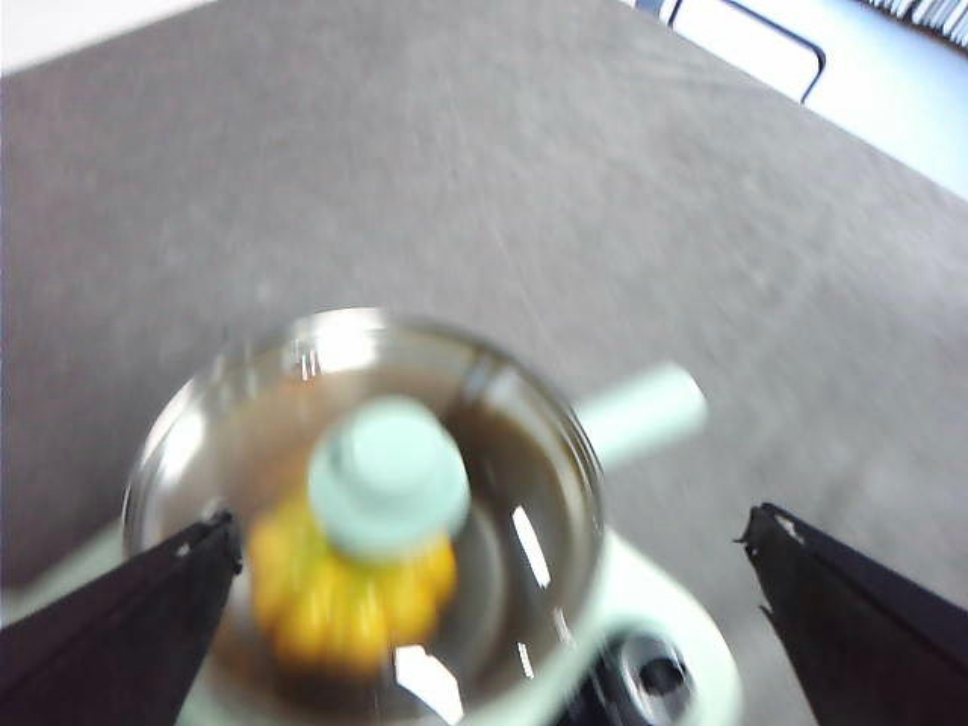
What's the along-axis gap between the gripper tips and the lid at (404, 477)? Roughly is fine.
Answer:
About 7 centimetres, forward only.
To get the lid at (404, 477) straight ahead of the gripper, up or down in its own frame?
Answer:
Go down.
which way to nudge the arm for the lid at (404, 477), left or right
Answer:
Left, I think.
